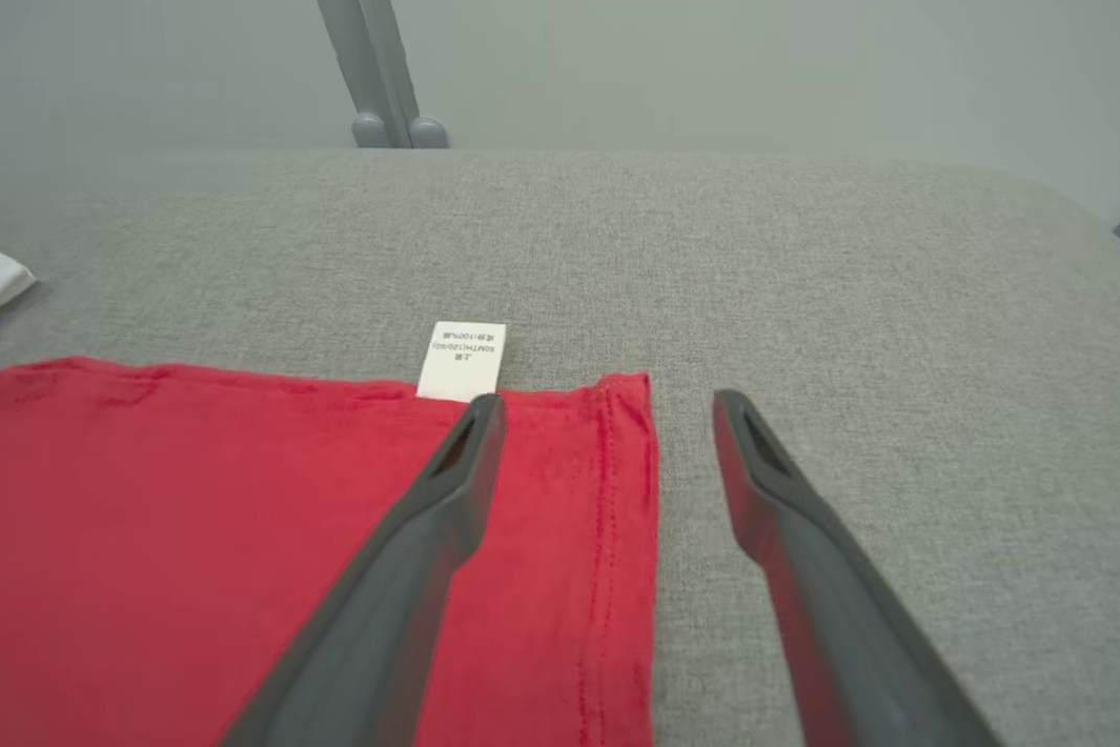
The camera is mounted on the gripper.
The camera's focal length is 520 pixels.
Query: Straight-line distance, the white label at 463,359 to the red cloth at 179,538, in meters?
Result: about 0.101 m
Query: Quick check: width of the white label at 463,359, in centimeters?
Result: about 2.7 cm
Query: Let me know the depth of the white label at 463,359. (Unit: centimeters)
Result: about 18.6 cm
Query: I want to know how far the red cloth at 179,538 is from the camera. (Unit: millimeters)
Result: about 153 mm
